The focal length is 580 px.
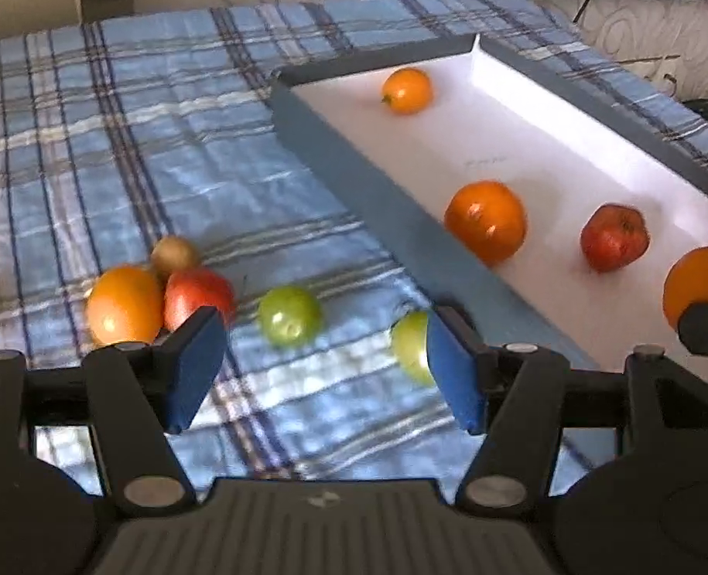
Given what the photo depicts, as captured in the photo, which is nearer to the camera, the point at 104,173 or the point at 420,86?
the point at 104,173

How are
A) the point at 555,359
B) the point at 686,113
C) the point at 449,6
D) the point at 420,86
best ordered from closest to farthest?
the point at 555,359, the point at 420,86, the point at 686,113, the point at 449,6

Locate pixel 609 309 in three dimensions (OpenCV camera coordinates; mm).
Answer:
(123, 14, 263)

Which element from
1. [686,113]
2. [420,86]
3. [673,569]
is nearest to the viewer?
[673,569]

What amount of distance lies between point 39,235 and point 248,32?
0.251 meters

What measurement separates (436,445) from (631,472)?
0.152 meters

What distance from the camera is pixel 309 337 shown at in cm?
23.2

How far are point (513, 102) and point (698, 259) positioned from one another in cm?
23.6

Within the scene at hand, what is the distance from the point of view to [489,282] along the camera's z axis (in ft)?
0.728

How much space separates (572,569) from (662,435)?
1.12 inches

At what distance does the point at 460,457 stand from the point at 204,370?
11.8 centimetres

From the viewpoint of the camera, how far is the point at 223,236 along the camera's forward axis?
279 mm

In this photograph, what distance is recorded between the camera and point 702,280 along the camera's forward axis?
0.183 metres

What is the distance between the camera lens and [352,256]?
28.0 centimetres

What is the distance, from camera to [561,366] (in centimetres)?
10.1

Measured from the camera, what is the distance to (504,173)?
13.15 inches

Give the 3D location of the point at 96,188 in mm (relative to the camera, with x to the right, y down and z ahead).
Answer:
(-142, -51, 293)

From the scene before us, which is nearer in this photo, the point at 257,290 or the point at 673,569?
the point at 673,569

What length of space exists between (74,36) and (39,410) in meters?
0.384

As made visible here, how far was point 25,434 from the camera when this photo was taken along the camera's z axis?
0.244 ft

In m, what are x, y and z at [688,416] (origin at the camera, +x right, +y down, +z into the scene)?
(0.053, 0.023, 0.080)

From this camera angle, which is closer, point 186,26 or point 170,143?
point 170,143

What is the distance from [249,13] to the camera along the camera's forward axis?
43.4 centimetres
